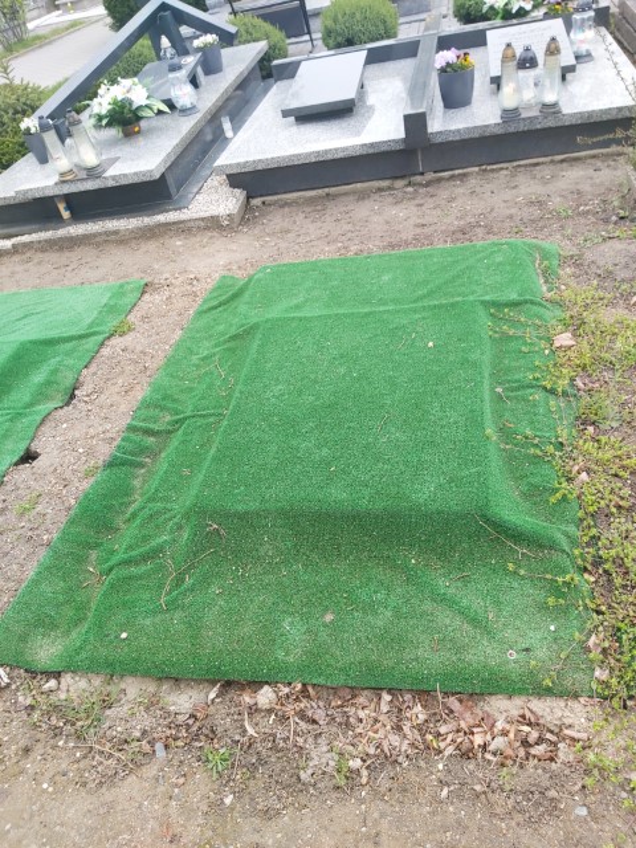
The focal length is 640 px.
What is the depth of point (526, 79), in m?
3.345
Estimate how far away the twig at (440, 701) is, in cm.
137.5
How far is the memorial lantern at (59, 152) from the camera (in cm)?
360.5
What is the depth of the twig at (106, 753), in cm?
145.3
